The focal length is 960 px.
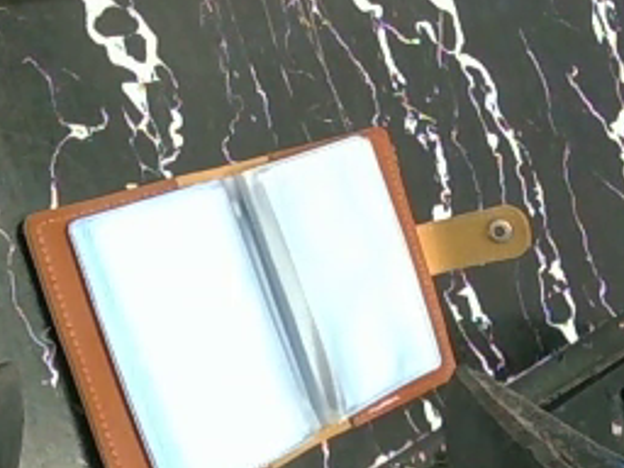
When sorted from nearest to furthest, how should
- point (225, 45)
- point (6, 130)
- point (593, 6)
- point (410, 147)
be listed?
point (6, 130) < point (225, 45) < point (410, 147) < point (593, 6)

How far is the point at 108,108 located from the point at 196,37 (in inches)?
1.93

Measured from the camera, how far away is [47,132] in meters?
0.30

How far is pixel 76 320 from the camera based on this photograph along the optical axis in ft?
0.93

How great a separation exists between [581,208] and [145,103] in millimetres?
248

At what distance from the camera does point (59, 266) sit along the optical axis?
285mm

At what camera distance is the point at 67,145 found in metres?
0.30

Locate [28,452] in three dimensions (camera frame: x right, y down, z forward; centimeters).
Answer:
(-8.3, 6.4, 27.2)

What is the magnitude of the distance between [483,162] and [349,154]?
98 mm

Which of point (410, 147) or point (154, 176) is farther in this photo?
point (410, 147)

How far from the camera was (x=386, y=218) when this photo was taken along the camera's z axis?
0.37m

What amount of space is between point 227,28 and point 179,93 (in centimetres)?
3.7

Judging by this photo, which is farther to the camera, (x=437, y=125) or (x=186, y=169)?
(x=437, y=125)

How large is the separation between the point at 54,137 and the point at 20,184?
2.0 cm

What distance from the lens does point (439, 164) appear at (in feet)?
1.38

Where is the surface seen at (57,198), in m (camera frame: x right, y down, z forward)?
(-0.080, -0.011, 0.295)

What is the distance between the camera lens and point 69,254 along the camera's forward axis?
0.29m

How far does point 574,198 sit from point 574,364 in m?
0.08

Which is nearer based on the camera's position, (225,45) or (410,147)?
(225,45)

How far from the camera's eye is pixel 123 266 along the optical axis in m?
0.30

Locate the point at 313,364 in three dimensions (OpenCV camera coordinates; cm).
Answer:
(0.0, 4.6, 33.5)

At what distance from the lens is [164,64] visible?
0.33 meters

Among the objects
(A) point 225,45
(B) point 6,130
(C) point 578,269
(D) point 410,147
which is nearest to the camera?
(B) point 6,130
